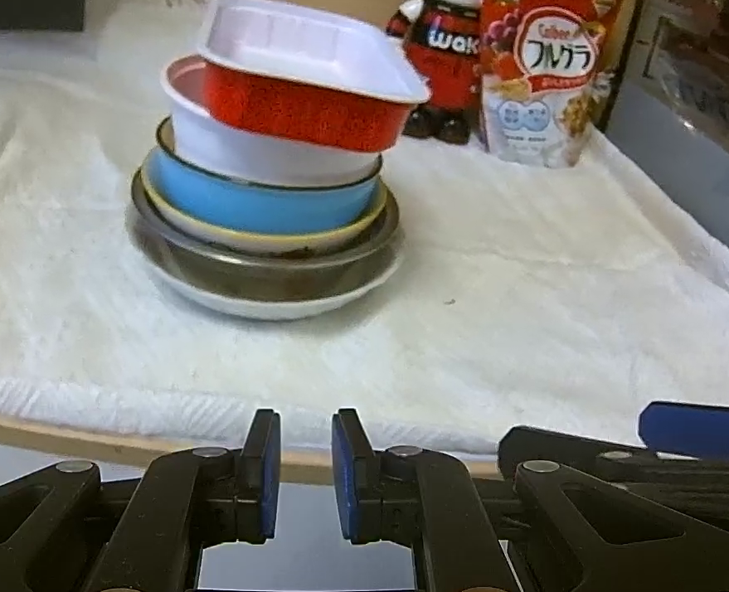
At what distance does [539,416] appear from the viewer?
0.36m

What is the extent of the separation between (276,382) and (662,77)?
0.56m

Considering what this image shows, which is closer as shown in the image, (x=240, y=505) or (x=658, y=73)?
(x=240, y=505)

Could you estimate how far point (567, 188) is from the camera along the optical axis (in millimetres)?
651

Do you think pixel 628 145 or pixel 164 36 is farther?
pixel 628 145

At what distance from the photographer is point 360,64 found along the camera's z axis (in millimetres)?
392

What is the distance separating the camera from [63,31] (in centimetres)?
55.2

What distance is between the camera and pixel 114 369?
0.32m

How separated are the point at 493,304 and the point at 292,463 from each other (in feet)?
0.67

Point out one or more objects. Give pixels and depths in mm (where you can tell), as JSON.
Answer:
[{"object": "blue bowl", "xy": [250, 202], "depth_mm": 329}, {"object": "red cereal bag", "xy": [549, 49], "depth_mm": 637}, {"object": "red foil tray", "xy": [308, 74]}, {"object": "white plate", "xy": [269, 310], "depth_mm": 356}, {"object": "white bowl", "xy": [250, 144], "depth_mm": 309}]

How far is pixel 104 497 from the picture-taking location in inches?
3.51

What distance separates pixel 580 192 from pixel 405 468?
0.60m

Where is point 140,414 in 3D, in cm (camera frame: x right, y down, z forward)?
(-11.1, 6.1, 29.8)

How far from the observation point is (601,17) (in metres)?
0.66

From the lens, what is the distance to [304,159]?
0.32m

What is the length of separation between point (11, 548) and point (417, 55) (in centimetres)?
64.8

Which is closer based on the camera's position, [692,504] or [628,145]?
[692,504]

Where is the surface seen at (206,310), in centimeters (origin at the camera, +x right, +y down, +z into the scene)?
(-9.6, 0.9, 37.5)
